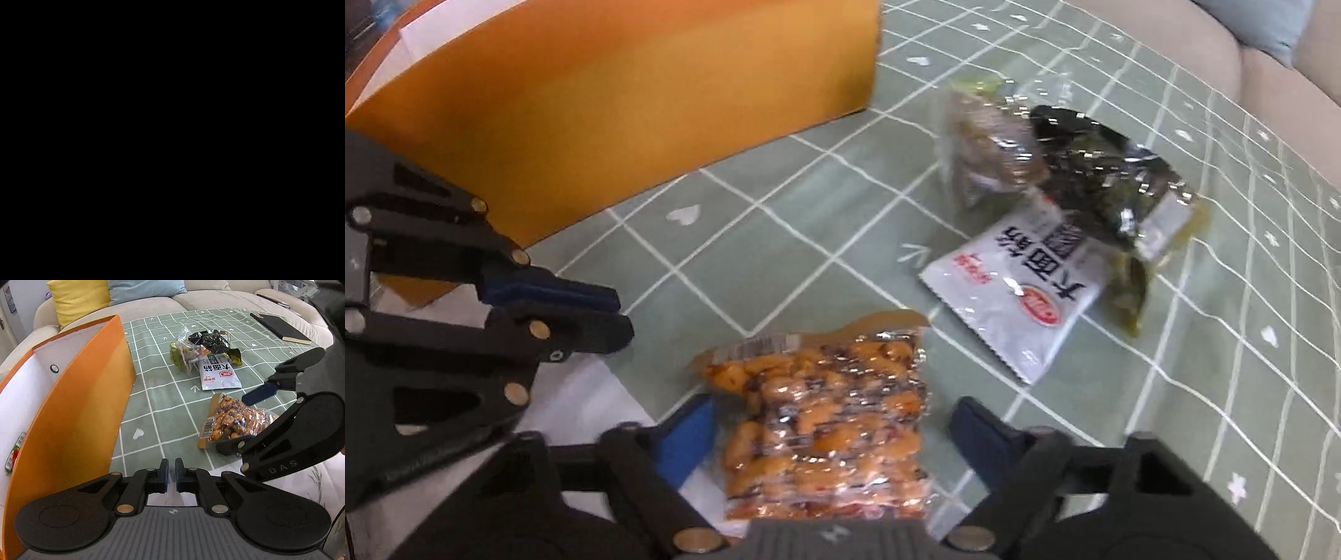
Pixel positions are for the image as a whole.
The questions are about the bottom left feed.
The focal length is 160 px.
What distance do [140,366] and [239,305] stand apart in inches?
22.96

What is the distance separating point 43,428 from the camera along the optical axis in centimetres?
7.9

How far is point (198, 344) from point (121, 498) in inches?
8.95

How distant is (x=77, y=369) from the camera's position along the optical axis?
0.113 meters

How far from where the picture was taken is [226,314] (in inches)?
17.33

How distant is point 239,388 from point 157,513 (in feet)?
0.722

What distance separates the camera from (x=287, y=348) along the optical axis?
0.298 metres

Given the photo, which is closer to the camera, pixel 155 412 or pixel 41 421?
pixel 41 421

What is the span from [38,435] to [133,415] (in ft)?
0.475

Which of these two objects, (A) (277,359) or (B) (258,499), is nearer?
(B) (258,499)

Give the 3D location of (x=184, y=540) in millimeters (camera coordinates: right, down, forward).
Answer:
(4, 39, 44)

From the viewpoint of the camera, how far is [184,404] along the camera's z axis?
21.8 cm

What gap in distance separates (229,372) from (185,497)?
194 millimetres

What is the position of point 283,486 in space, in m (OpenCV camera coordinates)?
(0.124, 0.070, 0.139)

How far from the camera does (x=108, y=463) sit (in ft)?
0.567

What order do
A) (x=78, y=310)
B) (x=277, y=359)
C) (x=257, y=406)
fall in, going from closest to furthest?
1. (x=257, y=406)
2. (x=277, y=359)
3. (x=78, y=310)

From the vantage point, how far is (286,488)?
137 millimetres

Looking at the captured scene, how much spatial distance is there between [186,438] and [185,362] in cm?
11.4

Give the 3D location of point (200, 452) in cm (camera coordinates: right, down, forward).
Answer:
(3.0, 3.2, 17.6)

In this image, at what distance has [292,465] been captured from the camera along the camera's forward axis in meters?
0.078

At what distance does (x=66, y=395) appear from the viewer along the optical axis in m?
0.103

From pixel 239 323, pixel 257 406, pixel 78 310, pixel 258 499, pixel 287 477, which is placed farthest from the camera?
pixel 78 310

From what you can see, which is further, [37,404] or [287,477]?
[37,404]
